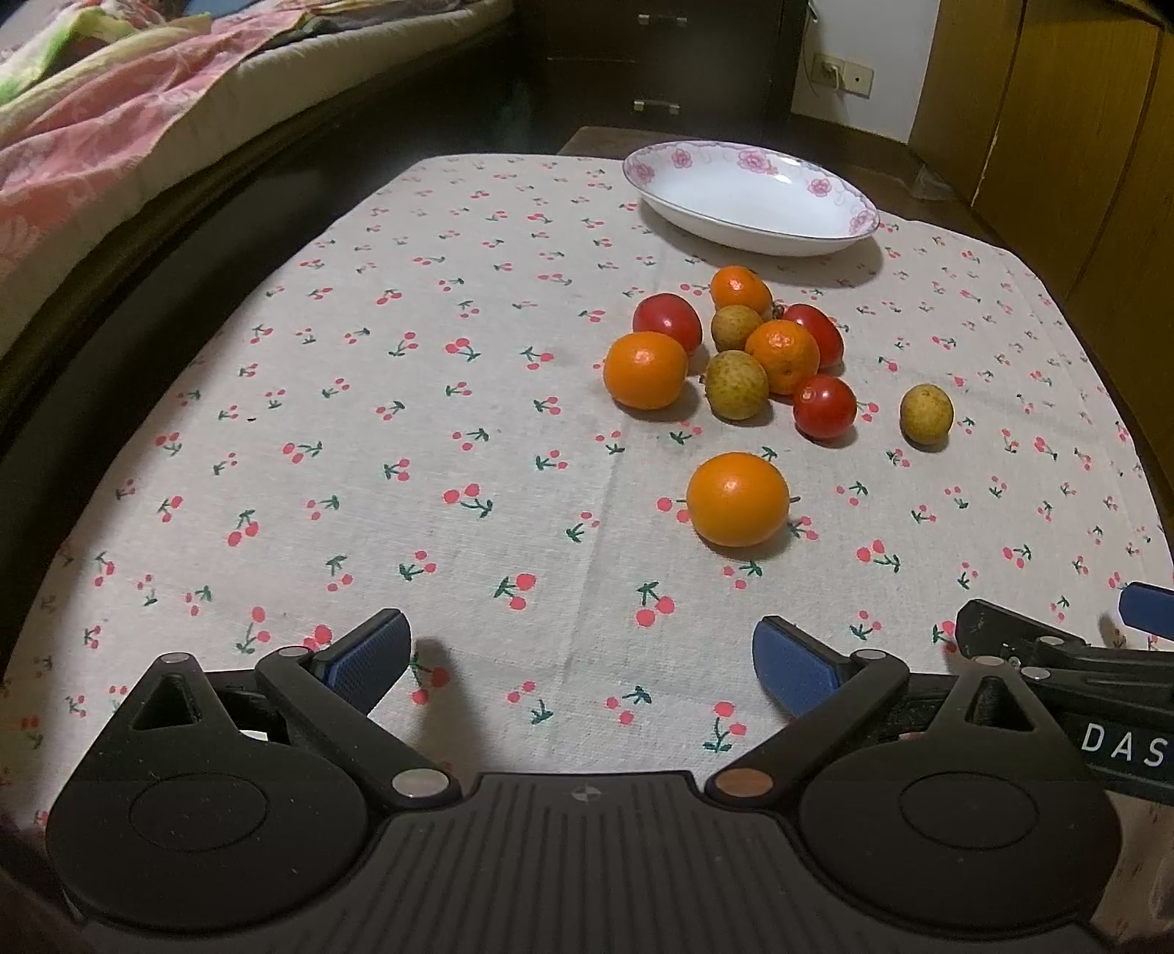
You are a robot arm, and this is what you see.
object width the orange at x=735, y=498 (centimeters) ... 3.6
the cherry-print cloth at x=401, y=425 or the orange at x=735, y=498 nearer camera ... orange
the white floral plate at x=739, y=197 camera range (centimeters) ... 37.0
